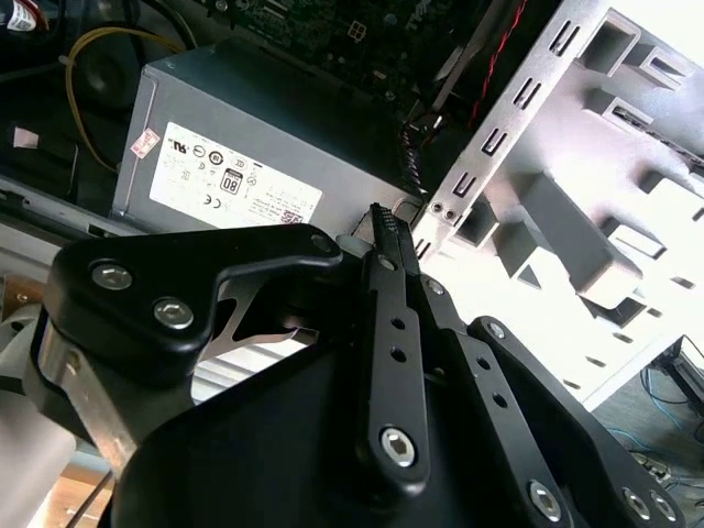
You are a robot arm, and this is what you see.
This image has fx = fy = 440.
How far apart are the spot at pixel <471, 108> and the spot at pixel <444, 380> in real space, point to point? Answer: 13.2 cm
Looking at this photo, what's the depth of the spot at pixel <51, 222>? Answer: 21.5 cm
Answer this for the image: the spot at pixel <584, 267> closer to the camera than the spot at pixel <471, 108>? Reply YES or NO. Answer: NO
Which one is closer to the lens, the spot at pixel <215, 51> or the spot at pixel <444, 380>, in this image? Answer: the spot at pixel <444, 380>
